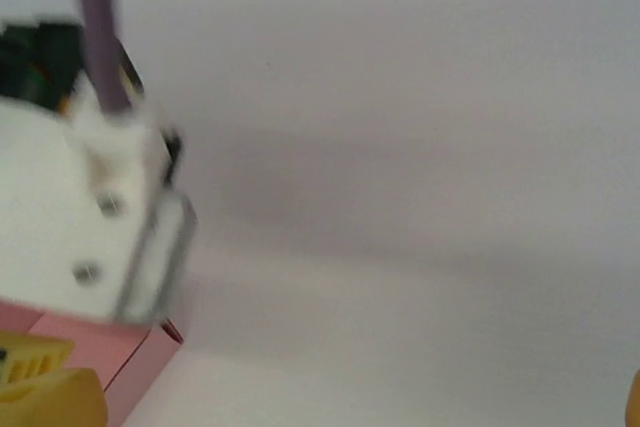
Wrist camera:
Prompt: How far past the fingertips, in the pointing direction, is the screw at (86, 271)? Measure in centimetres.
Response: approximately 5.3 centimetres

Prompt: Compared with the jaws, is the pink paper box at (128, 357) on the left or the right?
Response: left

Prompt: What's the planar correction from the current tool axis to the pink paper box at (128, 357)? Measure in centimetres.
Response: left: 12.8 centimetres; down: 13.0 centimetres

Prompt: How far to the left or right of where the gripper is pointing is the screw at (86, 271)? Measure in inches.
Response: left: 3.1 inches

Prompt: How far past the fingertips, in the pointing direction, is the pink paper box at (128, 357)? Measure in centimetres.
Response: approximately 14.2 centimetres

